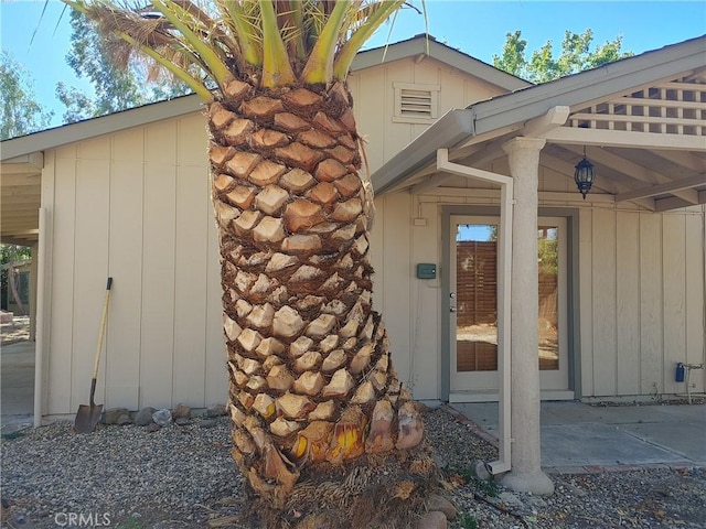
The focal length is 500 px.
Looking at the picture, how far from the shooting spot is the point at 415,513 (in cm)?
274

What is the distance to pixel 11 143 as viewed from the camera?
16.7ft

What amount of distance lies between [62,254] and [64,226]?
0.99 feet

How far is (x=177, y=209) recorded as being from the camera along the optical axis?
5762 millimetres

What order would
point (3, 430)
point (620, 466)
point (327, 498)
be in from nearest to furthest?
point (327, 498) → point (620, 466) → point (3, 430)

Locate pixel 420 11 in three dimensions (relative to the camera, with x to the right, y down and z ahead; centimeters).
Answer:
(40, -150, 296)

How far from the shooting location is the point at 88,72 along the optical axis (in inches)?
866

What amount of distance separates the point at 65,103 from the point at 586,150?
2527cm

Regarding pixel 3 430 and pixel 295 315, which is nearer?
pixel 295 315

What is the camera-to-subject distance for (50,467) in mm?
4117

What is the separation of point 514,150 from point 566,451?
2.66 meters

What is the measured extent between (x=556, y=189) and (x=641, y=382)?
9.16ft

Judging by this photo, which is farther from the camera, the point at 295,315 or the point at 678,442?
the point at 678,442

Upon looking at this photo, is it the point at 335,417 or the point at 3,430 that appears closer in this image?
the point at 335,417

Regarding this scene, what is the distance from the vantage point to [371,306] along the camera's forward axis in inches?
115

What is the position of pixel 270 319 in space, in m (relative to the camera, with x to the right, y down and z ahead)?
(-0.42, 0.28, 2.57)

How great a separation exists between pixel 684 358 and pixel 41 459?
7538mm

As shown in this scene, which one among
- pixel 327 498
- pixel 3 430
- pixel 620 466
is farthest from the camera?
pixel 3 430

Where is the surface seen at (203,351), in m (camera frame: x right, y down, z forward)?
(-1.71, 0.99, 5.73)

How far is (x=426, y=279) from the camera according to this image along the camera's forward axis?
244 inches

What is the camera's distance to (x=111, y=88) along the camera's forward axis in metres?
21.9

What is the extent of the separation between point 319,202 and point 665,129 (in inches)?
117

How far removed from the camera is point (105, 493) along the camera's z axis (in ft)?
11.7
